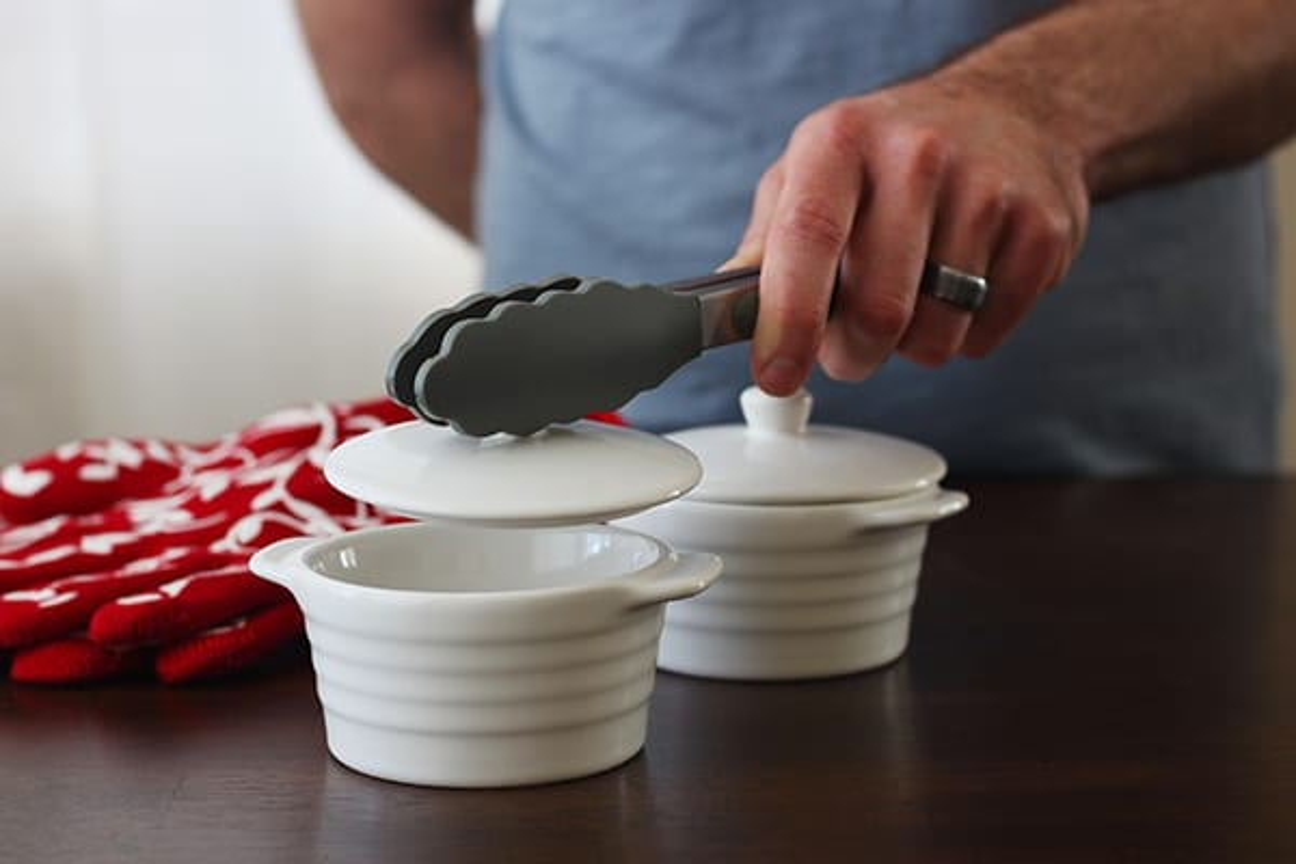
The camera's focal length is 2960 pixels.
Prompt: How far does the camera sit from the white ceramic lid at pixel <515, 474> in centimetres?
Response: Approx. 81.2 cm.

Prompt: I'm checking: the ribbed ceramic bowl at pixel <484, 644> further than 140 cm from the camera?
Response: No.

Prompt: Say whether the white cocotte at pixel <800, 545> is located less than 44 cm from the camera that shot this.
Response: No.

